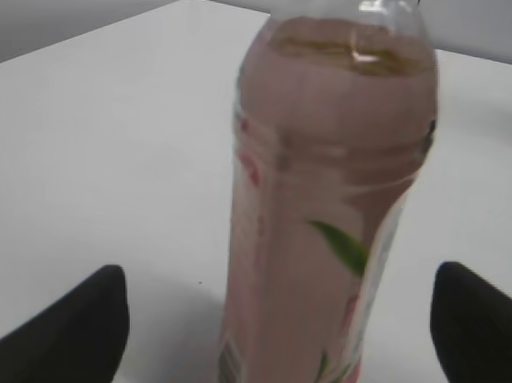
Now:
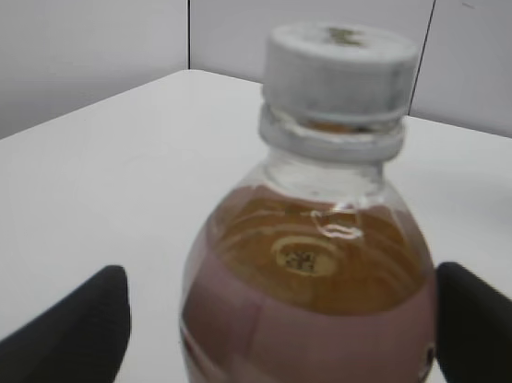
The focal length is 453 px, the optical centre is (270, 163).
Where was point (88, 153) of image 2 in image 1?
[100, 71]
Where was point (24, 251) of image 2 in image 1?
[53, 150]
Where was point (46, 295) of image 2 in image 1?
[78, 183]
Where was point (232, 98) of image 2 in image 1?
[235, 26]
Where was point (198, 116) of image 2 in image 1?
[203, 41]
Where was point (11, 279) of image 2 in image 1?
[44, 171]
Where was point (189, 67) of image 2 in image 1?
out of view
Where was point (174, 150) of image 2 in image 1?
[183, 70]
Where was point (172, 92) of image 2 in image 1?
[176, 19]
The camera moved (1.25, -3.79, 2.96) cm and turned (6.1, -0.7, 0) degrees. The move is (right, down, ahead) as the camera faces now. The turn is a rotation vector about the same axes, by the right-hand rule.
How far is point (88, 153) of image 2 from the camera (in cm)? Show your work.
Same point in image 1: (100, 71)
Lens distortion: small
Corrected for the turn = (100, 71) rotated by (-6.1, 0.7, 0) degrees = (109, 121)
Shift in y = 121 - 153 = -32 px
Pixels from centre = 121 - 163 = -42 px
Depth = (focal length * move down - pixels from centre * move ahead) / shift = (453 * (-3.79) - (-42) * 2.96) / (-32) = (-1716.87 - (-124.32)) / (-32) = -1592.55 / (-32) = 49.8 cm
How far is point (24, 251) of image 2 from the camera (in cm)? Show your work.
Same point in image 1: (53, 150)
Lens distortion: small
Corrected for the turn = (53, 150) rotated by (-6.1, 0.7, 0) degrees = (59, 198)
Shift in y = 198 - 251 = -53 px
Pixels from centre = 198 - 163 = 35 px
Depth = (focal length * move down - pixels from centre * move ahead) / shift = (453 * (-3.79) - 35 * 2.96) / (-53) = (-1716.87 - 103.6) / (-53) = -1820.47 / (-53) = 34.3 cm
